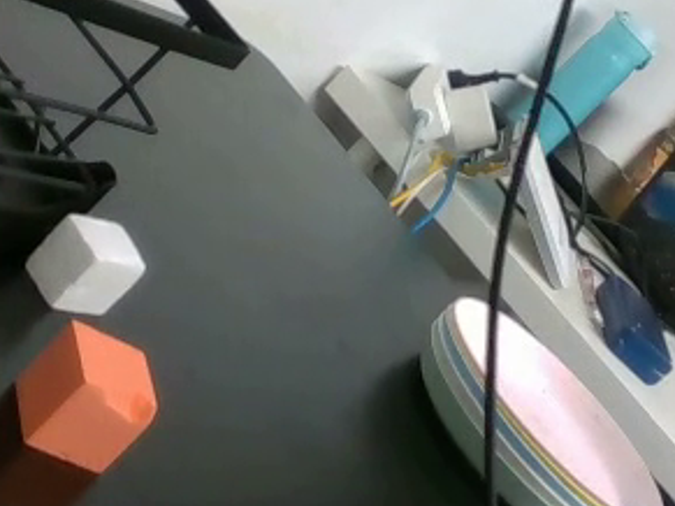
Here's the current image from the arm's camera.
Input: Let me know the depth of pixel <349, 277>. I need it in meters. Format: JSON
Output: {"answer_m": 0.939}
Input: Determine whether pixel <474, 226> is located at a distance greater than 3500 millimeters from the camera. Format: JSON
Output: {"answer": false}
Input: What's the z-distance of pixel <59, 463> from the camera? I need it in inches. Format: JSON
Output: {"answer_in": 21.5}
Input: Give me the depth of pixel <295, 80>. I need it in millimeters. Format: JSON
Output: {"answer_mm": 1462}
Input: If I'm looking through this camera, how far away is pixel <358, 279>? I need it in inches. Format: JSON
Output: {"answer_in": 37.4}
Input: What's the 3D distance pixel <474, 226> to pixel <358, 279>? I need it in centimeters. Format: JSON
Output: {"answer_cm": 64.1}
